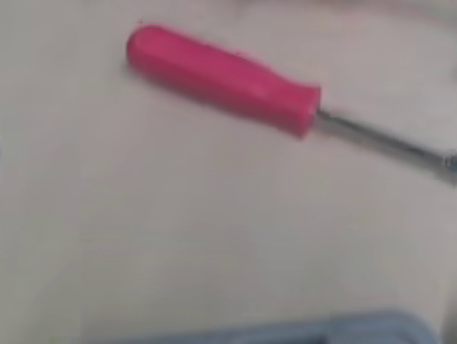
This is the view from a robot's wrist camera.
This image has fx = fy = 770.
From the camera, how far is the dimpled pink handle @ (229, 81)? About 31.0 cm.
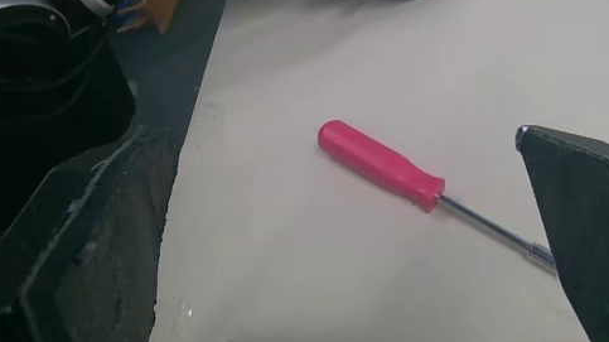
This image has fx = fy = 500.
From the camera, how far is the dimpled pink handle @ (348, 145)? About 30.5 cm.
